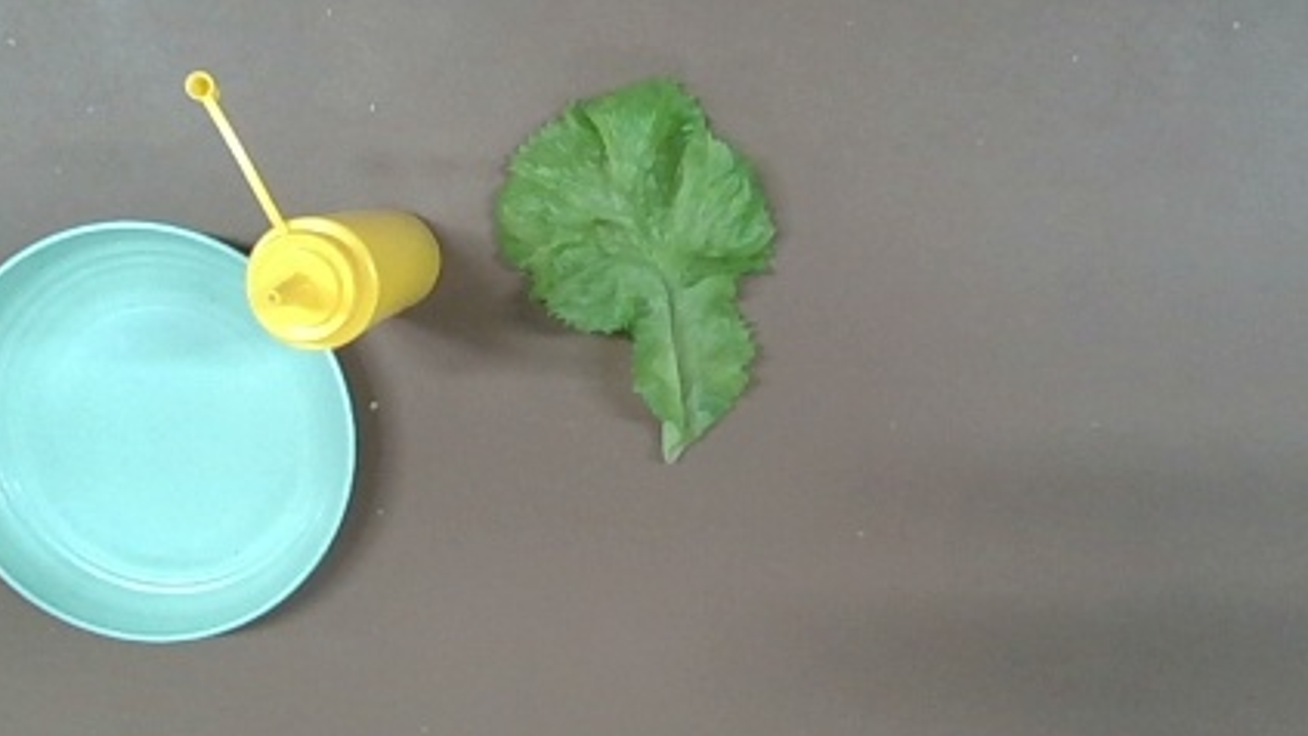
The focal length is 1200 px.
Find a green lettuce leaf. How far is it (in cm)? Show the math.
Location: (632, 214)
Endpoints: (555, 120), (749, 364)
Span in the image = √((749 − 555)² + (364 − 120)²) = 312 px
Real span ≈ 14.2 cm
Distance from the camera = focal length × real span ÷ span in the image = 1200 × 14.2 ÷ 312 = 54.6 cm
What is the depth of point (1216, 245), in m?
0.549
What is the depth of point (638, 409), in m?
0.569
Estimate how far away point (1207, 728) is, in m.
0.587
